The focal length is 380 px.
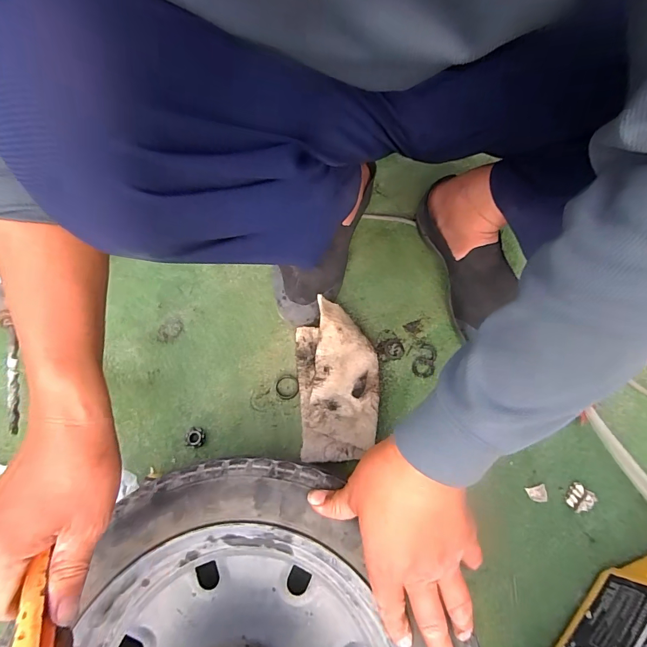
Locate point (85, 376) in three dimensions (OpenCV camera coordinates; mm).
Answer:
(-178, 40, 288)

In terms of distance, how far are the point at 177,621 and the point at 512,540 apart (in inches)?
14.22

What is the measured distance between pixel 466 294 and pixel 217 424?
0.365 metres

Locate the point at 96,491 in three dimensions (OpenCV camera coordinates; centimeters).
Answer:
(-16.1, 12.0, 27.4)

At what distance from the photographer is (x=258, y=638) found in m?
0.369

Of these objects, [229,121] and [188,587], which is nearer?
[229,121]

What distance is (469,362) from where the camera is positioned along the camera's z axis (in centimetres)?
24.8

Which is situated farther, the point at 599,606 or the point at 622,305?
the point at 599,606

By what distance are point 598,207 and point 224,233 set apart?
0.226m

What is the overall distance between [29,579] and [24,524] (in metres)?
0.044

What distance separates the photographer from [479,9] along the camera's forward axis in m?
0.183

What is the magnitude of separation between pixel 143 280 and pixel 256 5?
491 mm

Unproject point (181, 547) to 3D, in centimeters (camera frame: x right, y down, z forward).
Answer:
(-13.7, 21.7, 37.3)

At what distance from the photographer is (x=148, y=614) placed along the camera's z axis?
0.378m

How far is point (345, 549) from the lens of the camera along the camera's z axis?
35.7cm

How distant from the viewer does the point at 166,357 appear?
1.785ft

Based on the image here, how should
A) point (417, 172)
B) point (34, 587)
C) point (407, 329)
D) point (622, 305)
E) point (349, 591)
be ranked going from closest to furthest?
point (622, 305) → point (34, 587) → point (349, 591) → point (407, 329) → point (417, 172)

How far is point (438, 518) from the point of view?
292mm

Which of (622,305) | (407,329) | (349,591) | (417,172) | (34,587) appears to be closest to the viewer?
(622,305)

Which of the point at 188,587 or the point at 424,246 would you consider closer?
the point at 188,587

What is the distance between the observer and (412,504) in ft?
0.939

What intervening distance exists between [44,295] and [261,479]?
0.248 metres

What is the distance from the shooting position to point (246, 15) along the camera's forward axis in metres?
0.194
